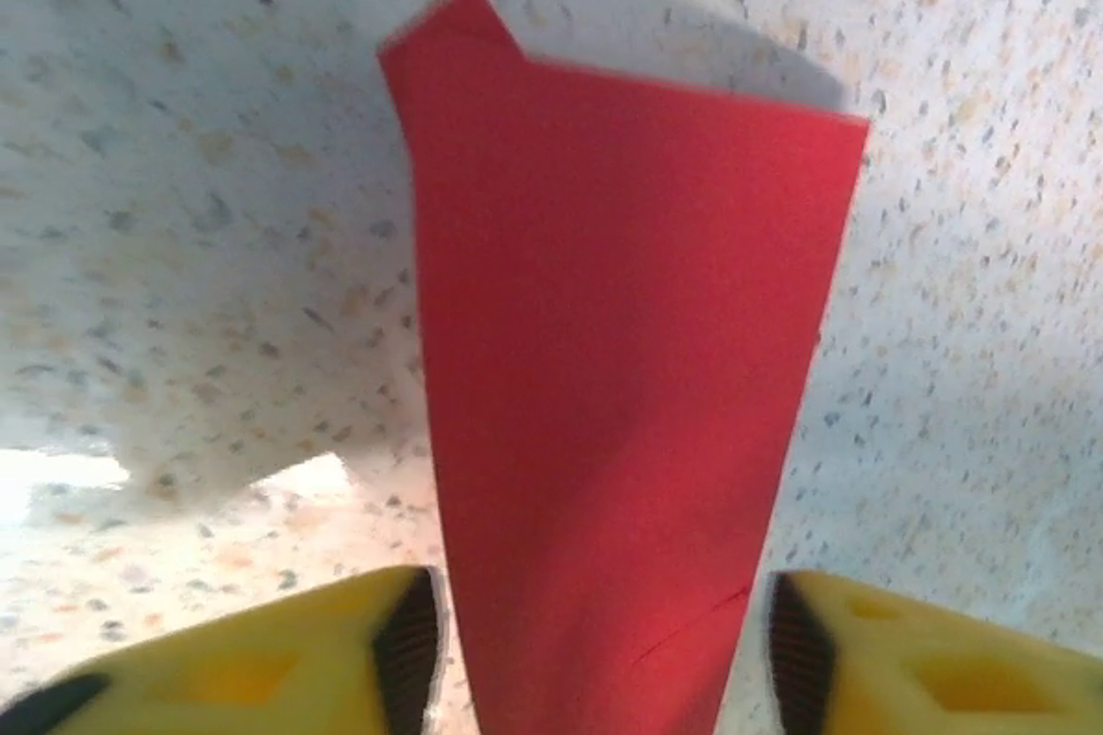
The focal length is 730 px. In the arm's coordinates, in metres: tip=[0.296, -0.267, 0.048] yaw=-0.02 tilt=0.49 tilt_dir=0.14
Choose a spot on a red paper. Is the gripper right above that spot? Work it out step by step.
Red paper: pixel (628, 236)
Going straight down, the gripper lands at: (510, 470)
Error right in the picture ≈ 0.021 m
Error up in the picture ≈ 0.037 m
Picture right, in the arm's axes = (cos(yaw), sin(yaw)) = (cos(-0.02), sin(-0.02)) = (1.000, -0.020)
Picture up, in the arm's axes = (-sin(yaw), cos(yaw)) = (0.020, 1.000)
Move = error right · picture right + error up · picture up = 0.021 · (1.000, -0.020) + 0.037 · (0.020, 1.000) = (0.022, 0.037) m
New position = tip + move = (0.296, -0.267) + (0.022, 0.037) = (0.318, -0.230) m
Distance to move = √(0.022² + 0.037²) = 0.043 m
Lined up (within 0.02 m)? 0.043 ≥ 0.02, so no
